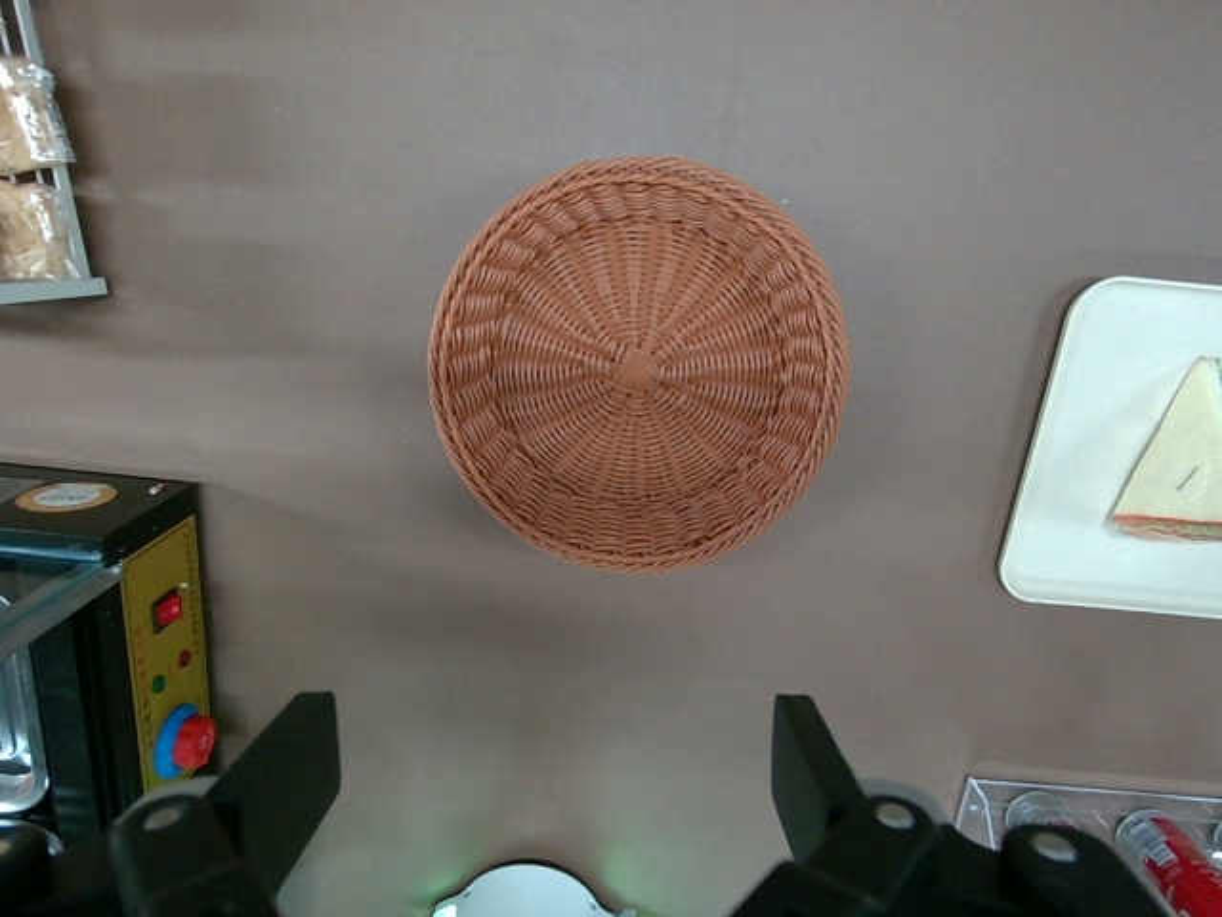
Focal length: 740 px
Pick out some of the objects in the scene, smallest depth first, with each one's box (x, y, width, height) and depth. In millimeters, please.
1. black yellow toaster oven: [0, 464, 216, 380], 520 mm
2. white square plate: [1001, 277, 221, 340], 557 mm
3. brown wicker basket: [430, 159, 418, 410], 557 mm
4. cake slice: [1111, 357, 111, 184], 591 mm
5. red soda can: [1115, 810, 107, 107], 634 mm

